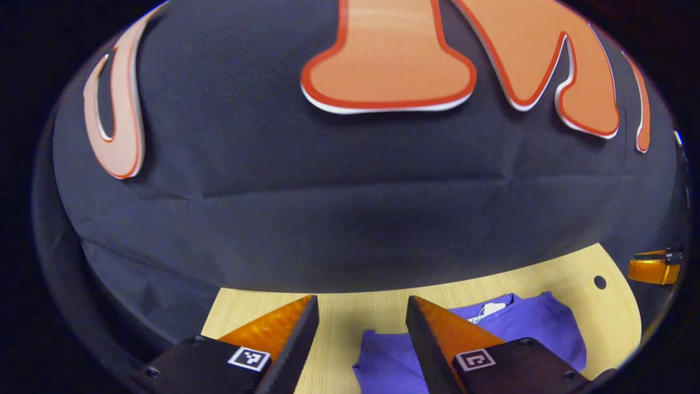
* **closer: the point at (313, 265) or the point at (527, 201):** The point at (527, 201)
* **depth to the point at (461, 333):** 7.8 cm
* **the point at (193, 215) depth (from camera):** 26.0 cm
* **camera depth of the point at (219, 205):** 24.7 cm
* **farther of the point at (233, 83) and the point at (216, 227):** The point at (216, 227)
